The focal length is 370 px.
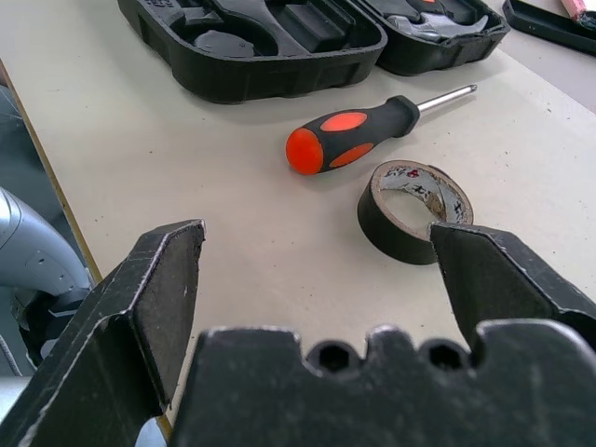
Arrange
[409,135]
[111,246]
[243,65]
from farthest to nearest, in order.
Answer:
[409,135] > [243,65] > [111,246]

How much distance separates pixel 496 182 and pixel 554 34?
12.92 inches

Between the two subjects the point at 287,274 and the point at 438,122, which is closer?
the point at 287,274

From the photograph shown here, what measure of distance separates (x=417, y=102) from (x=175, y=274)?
0.245 meters

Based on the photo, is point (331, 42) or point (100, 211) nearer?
point (100, 211)

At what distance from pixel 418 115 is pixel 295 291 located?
13.6cm

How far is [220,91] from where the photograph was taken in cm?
18.9

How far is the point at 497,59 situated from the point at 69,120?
0.375 meters

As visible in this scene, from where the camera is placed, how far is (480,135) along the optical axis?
0.897 ft

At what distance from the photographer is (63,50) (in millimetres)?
206

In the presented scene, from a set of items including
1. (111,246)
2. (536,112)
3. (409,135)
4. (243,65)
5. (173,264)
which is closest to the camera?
(173,264)

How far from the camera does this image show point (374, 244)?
17.8 cm

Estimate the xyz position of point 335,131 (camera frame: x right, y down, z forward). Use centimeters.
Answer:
(1.9, -4.0, 17.6)

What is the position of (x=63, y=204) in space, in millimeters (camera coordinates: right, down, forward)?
(-95, -5, 150)

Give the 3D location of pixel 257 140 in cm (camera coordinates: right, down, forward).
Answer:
(-2.1, -4.2, 20.3)

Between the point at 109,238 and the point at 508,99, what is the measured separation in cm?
33.6

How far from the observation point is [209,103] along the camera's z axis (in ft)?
0.690

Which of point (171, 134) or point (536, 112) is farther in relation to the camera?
point (536, 112)

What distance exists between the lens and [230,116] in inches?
8.21

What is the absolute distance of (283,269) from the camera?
0.156m

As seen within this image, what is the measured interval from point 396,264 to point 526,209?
116mm

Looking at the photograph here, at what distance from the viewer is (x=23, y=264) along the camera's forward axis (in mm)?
380

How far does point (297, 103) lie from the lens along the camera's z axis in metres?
0.235
